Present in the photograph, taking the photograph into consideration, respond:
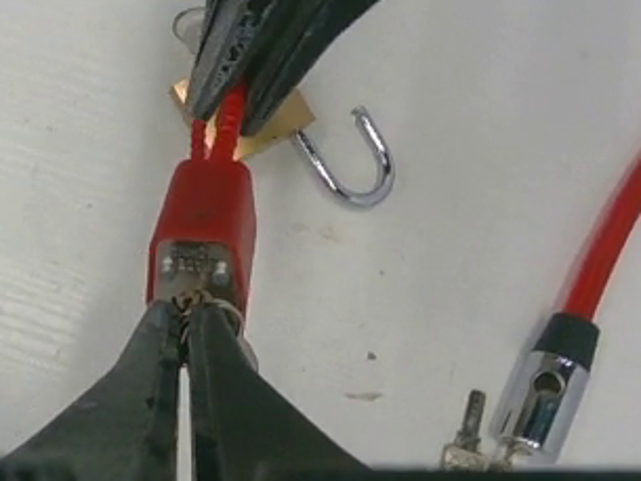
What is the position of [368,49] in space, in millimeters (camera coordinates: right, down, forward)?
(21, -85, 371)

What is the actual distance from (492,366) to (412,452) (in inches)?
2.05

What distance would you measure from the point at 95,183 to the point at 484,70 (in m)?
0.188

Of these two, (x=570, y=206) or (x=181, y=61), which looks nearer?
(x=181, y=61)

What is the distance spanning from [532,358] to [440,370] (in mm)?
38

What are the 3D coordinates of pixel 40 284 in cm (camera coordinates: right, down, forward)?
(-10.6, 1.7, 30.0)

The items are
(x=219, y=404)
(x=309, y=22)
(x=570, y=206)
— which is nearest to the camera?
(x=219, y=404)

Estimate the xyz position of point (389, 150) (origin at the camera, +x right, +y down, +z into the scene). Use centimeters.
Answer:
(2.9, -3.9, 36.5)

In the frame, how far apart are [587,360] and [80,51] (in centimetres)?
24.2

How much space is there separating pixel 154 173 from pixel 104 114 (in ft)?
0.103

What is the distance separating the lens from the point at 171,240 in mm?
153

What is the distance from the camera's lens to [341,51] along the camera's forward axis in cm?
36.6

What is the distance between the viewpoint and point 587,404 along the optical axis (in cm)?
37.6

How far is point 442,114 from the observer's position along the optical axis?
0.378 m

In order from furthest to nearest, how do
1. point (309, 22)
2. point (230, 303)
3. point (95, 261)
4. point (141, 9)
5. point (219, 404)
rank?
point (141, 9)
point (95, 261)
point (309, 22)
point (230, 303)
point (219, 404)

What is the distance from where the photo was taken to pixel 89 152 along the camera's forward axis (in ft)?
1.038

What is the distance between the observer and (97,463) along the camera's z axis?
7.6 cm

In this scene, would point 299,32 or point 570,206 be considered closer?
point 299,32

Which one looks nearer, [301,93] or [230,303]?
[230,303]

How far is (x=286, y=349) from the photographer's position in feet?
1.086

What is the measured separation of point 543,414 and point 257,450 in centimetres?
28.0

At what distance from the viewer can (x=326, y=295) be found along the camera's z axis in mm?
342

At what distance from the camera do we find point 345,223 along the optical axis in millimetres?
351
